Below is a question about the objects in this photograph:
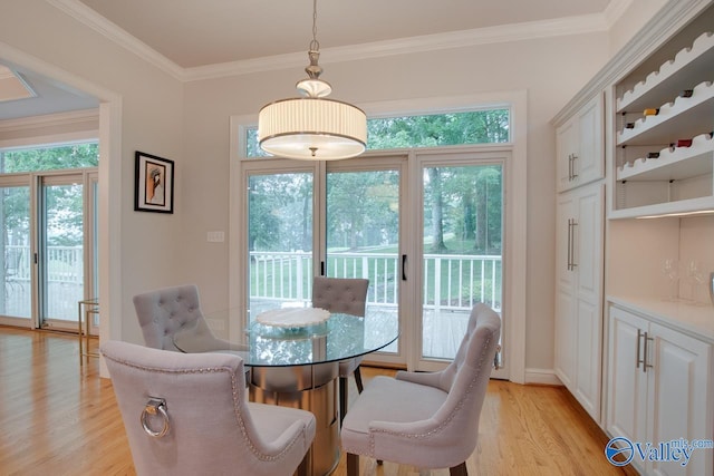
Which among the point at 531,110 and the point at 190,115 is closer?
the point at 531,110

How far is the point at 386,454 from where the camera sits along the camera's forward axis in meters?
1.34

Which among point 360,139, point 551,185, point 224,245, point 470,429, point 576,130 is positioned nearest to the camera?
point 470,429

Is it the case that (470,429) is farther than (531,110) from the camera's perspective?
No

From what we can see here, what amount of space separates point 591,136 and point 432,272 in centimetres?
163

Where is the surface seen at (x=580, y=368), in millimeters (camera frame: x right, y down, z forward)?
(1508, 880, 2355)

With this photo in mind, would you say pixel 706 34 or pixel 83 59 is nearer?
pixel 706 34

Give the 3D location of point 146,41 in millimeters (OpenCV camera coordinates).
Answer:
(-1904, -1778, 3164)

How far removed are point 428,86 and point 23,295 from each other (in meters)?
5.77

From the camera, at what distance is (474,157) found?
3.05 metres

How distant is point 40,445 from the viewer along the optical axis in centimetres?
204

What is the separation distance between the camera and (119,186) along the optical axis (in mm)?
3066

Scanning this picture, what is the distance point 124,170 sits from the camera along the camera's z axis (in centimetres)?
312

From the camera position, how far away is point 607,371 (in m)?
2.00

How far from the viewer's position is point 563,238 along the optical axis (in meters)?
2.67

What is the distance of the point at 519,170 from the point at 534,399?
5.97 feet

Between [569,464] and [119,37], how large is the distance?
14.7 feet

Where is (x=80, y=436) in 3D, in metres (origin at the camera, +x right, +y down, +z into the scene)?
(-1.69, 1.21, 2.13)

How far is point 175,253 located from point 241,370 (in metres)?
3.23

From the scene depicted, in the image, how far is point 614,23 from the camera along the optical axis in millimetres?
2682

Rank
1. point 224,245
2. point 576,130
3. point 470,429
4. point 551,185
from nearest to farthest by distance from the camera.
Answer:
point 470,429 < point 576,130 < point 551,185 < point 224,245

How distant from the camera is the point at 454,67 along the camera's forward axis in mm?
3061

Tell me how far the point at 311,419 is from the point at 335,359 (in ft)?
0.83
